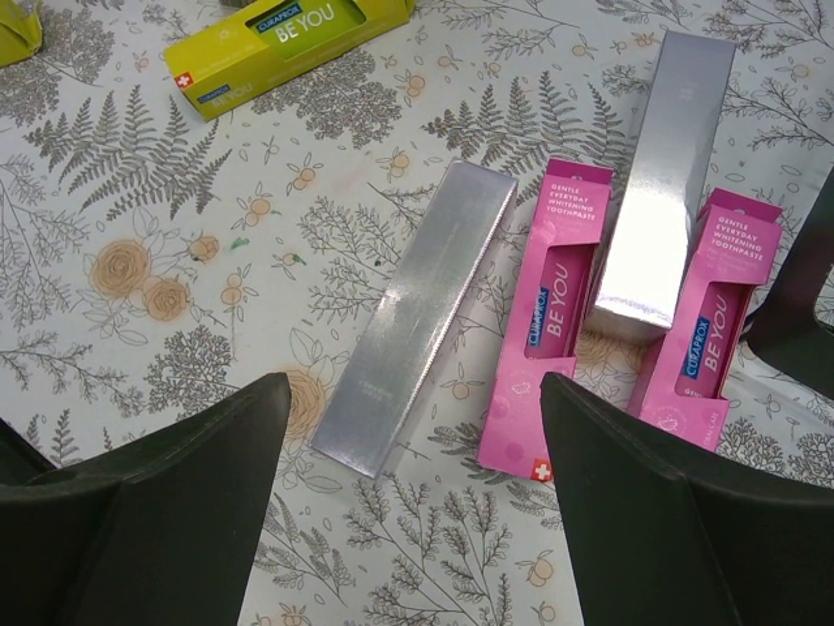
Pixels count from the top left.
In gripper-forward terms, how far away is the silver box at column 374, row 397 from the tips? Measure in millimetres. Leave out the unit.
47

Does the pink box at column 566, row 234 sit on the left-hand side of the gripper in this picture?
no

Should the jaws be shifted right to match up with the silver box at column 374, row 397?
no

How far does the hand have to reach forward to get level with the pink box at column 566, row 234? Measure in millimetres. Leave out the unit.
125

